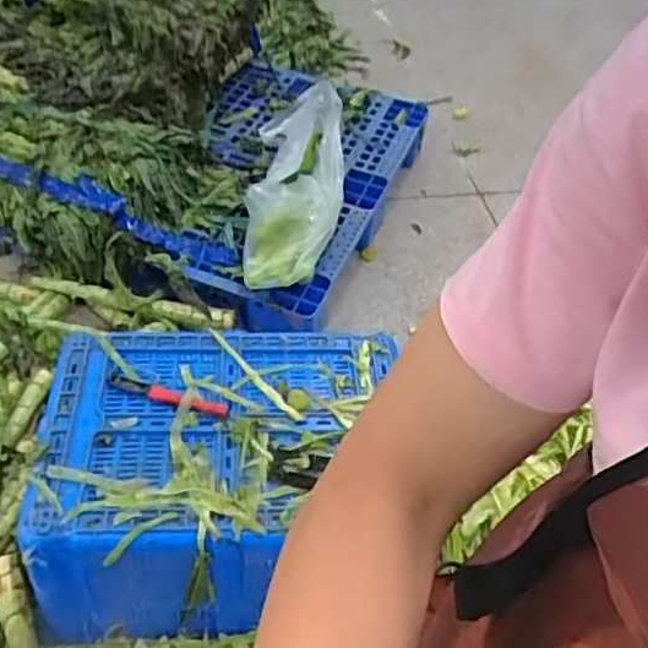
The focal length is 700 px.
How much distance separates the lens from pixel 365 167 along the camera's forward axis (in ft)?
6.413

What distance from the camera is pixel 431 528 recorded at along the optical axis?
1.098ft

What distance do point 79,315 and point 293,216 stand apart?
59.5cm

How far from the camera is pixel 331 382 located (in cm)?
119.9

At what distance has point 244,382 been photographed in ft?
3.852

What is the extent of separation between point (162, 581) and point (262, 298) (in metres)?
0.673

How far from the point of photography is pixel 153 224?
1.683 metres

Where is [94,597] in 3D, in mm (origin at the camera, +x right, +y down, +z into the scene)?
(-363, 432, 1120)

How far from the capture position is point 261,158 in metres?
1.943

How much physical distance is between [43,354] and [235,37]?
1184 mm

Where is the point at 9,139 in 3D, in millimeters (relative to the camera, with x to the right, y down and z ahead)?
(-797, -468, 1721)

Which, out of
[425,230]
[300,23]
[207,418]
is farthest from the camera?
[300,23]

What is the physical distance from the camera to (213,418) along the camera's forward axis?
3.704 ft

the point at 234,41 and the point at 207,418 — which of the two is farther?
the point at 234,41

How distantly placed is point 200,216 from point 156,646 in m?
0.973

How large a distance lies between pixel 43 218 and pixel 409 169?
1.058 m

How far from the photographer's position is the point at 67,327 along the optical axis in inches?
62.37

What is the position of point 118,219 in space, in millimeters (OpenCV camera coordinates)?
(-483, -244, 1617)

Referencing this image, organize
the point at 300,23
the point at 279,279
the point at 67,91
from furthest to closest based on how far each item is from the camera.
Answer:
the point at 300,23 → the point at 67,91 → the point at 279,279

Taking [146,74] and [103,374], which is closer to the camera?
[103,374]

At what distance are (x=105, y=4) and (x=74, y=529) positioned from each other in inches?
65.54

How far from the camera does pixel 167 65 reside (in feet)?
6.156
